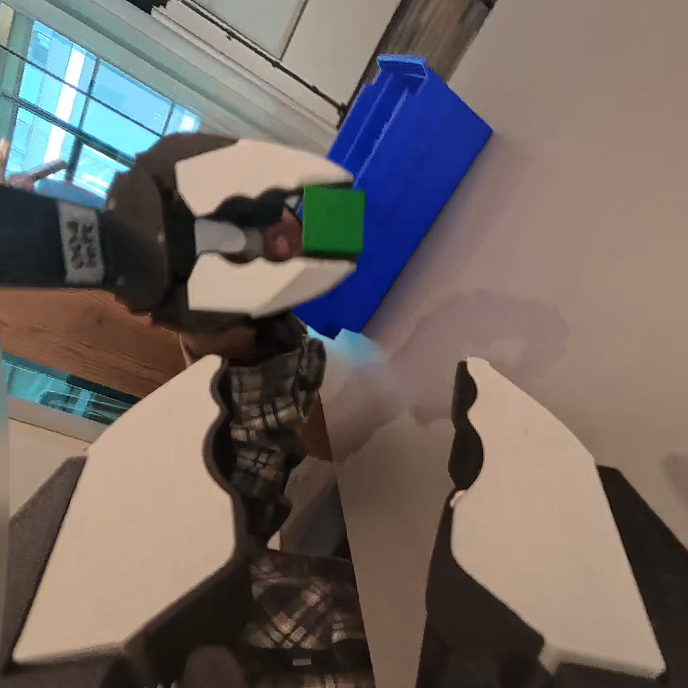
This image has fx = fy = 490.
From the point at (32, 39), how far is the point at (226, 59)? Measure in mm. Number only. -> 1527
What's nearer the camera in this picture, the point at (220, 565) or the point at (354, 335)? -> point at (220, 565)
What's the camera's distance to the point at (415, 451)? Measure in mm. Number only. -> 420
If you measured from the camera, would the point at (530, 579) or the point at (226, 59) be closer? -> point at (530, 579)
How much distance separates the camera from the point at (454, 118)? Measure in mm. Number only. -> 521
What's the camera's distance to the point at (32, 39)? Measure in mm. Number only. -> 4306
